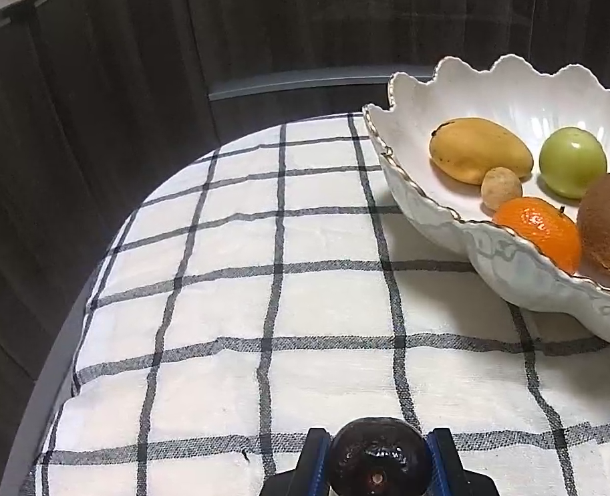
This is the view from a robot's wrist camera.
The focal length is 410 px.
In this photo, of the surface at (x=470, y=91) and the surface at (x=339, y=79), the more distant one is the surface at (x=339, y=79).
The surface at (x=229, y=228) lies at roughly 10.7 inches from the camera.
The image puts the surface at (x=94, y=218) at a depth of 38.6 inches.
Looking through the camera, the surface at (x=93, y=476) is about 5.9 inches away.
